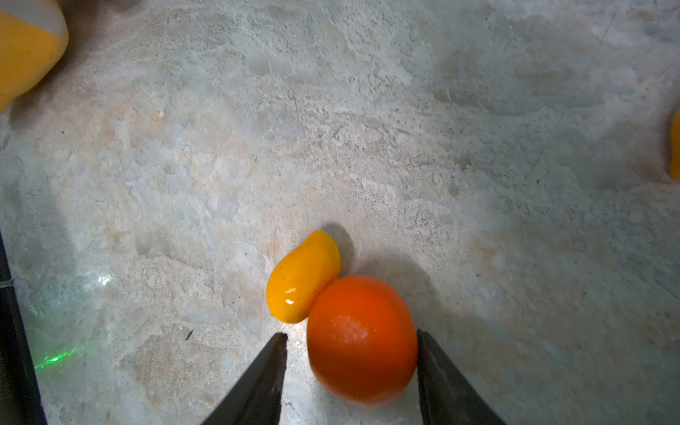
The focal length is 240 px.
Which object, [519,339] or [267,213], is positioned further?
[267,213]

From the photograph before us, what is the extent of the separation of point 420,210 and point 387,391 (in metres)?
0.070

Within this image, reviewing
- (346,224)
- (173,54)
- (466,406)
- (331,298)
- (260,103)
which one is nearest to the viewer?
(466,406)

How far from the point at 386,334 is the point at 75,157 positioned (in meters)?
0.234

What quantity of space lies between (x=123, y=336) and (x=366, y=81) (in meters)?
0.191

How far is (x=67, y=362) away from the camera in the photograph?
0.458 ft

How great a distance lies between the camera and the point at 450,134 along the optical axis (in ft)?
0.386

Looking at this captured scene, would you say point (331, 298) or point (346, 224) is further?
point (346, 224)

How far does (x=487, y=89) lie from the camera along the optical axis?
0.386ft

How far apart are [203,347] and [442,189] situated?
0.142m

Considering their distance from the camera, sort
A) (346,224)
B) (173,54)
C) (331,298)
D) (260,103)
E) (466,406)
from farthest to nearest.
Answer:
(173,54), (260,103), (346,224), (331,298), (466,406)

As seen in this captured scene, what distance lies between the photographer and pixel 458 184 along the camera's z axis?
0.113 meters

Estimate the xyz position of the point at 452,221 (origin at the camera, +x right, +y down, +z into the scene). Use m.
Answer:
(0.049, 0.005, 0.110)

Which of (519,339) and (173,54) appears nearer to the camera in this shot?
(519,339)

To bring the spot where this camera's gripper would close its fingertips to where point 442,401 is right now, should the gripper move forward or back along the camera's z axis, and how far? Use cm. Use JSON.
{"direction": "back", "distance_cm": 2.8}

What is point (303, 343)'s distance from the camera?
11.4 cm

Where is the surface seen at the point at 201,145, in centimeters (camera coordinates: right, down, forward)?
(-8.9, -3.7, 14.8)

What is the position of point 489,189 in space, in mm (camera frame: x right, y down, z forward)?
(66, -9, 110)

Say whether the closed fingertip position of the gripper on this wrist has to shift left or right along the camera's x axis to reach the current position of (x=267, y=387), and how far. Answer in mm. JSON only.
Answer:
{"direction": "left", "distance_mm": 28}

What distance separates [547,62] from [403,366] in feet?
0.466

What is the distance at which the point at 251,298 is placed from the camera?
0.124 m

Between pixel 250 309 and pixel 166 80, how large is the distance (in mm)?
156

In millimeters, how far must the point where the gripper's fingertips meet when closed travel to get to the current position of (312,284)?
27

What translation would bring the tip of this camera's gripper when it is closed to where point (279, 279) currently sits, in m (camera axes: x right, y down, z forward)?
(-0.028, -0.024, 0.005)

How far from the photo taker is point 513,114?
113 millimetres

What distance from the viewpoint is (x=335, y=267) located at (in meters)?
0.103

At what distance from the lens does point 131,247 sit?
0.145 meters
